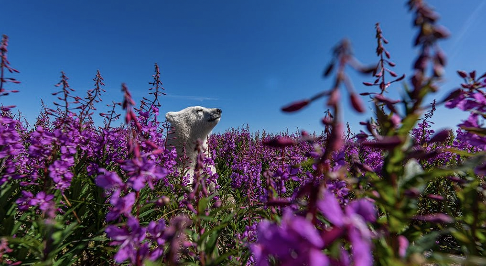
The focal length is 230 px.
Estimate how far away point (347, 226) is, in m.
0.382
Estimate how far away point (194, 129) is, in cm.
159.9
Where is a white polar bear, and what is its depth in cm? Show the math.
Location: (191, 132)
Opposite edges: (189, 182), (199, 106)
Size in pixels = √((199 − 189)² + (182 − 106)²) = 77 px
Real size ≈ 53.0 cm
Depth = focal length × real size ÷ size in pixels = 230 × 53.0 ÷ 77 = 158.3 cm
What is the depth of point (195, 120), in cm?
160.5
